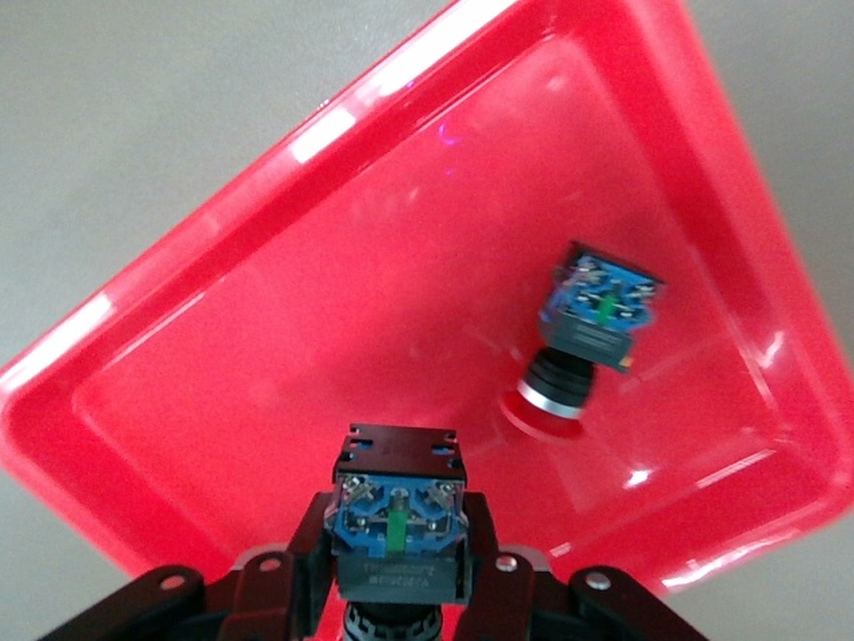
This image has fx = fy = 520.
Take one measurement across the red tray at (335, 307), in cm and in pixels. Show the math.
Real size ≈ 28.2 cm
Edges: (90, 297), (815, 297)
Size in pixels = 815 - 90 = 725 px
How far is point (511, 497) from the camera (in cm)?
26.6
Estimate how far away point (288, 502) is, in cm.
27.4
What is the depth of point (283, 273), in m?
0.226
